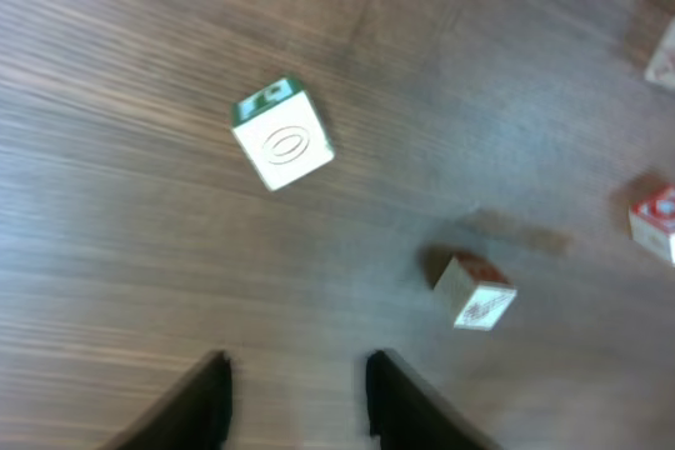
In gripper coordinates, how is the ball-printed cube at (276,130) offset from the fingertips? Give it in centimeters. Round it. -> 1 cm left, 4 cm up and 8 cm forward from the fingertips.
